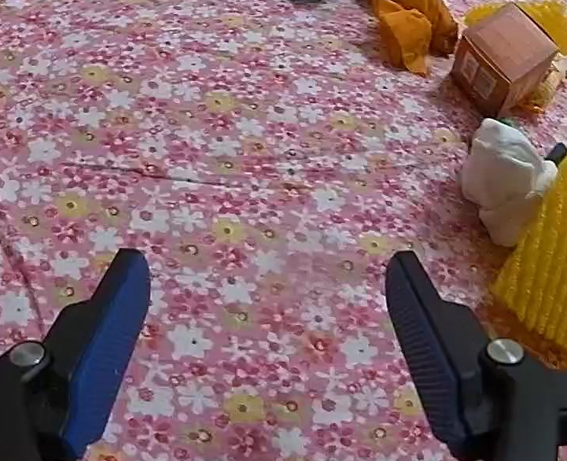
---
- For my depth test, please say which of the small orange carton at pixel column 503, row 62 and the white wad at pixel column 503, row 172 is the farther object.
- The small orange carton
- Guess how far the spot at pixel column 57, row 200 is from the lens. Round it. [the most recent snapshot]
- 0.17 m
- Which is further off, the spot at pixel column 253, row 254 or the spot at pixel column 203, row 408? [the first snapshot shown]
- The spot at pixel column 253, row 254
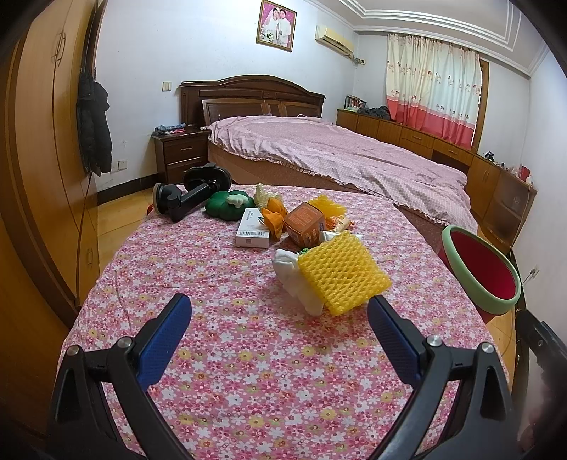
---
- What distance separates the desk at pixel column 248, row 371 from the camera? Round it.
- 0.17 m
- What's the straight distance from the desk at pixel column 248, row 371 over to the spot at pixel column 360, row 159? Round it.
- 1.29 m
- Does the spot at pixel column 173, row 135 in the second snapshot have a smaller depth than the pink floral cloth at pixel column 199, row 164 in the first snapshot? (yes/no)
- No
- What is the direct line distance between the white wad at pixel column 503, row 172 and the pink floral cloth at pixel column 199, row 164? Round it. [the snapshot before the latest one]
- 0.13 m
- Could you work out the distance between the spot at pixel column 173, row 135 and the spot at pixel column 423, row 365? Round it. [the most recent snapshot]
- 1.88 m
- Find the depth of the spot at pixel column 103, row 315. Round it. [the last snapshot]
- 0.18 m
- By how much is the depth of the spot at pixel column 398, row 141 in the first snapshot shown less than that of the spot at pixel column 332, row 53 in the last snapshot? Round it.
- 2.19 m
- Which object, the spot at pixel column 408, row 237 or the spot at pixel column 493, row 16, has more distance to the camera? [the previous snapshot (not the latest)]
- The spot at pixel column 493, row 16
